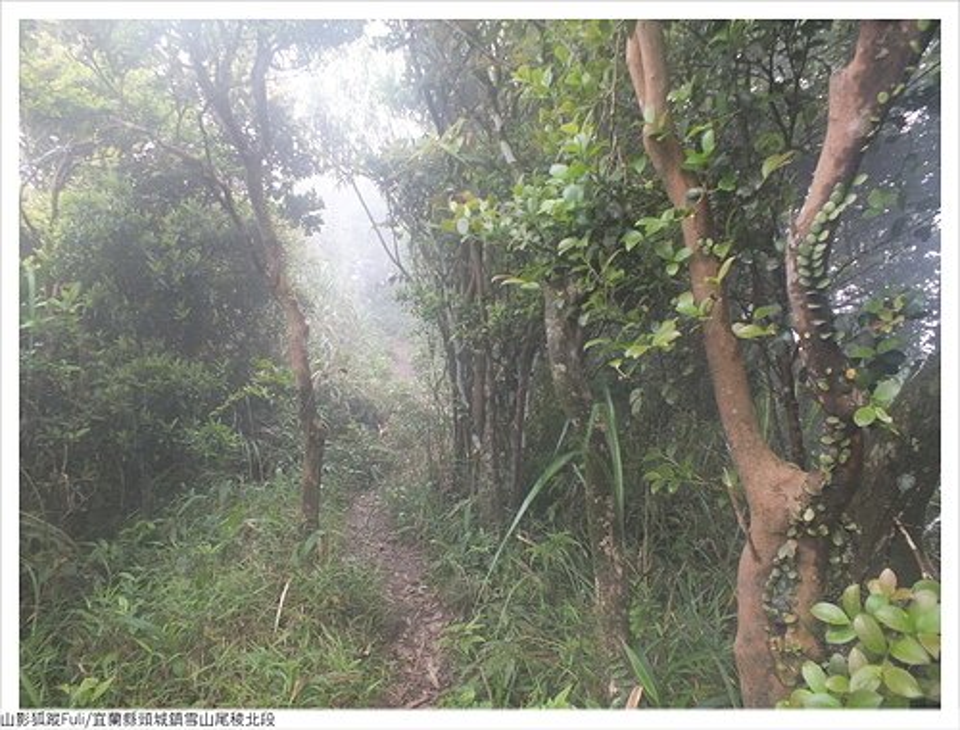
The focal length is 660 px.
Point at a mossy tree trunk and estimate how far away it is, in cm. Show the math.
Location: (765, 477)
Edges: (782, 696), (868, 22)
Span in the image = sqrt((868 - 782)^2 + (696 - 22)^2) = 679 px
True span: about 180.0 cm
Depth = focal length * true span / span in the image = 660 * 180.0 / 679 = 175.0 cm
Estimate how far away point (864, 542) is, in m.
1.782
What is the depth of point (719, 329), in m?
1.810
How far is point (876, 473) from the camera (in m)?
1.761
